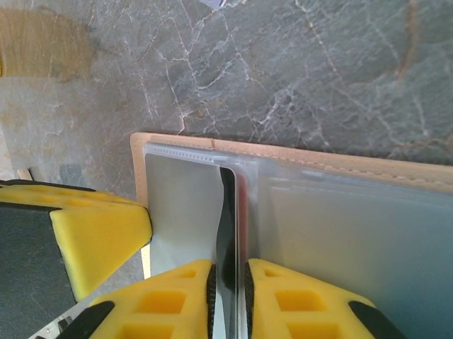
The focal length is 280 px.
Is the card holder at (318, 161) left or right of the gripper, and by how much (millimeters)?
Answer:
It's 23 millimeters to the right.
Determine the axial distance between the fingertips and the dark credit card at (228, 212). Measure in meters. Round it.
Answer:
I'd say 0.01 meters.
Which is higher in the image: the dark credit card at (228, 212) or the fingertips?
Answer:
The dark credit card at (228, 212) is higher in the image.
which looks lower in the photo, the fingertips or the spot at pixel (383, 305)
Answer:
In the photo, the spot at pixel (383, 305) appears lower than the fingertips.
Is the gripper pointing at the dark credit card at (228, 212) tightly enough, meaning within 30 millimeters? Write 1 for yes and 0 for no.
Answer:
1
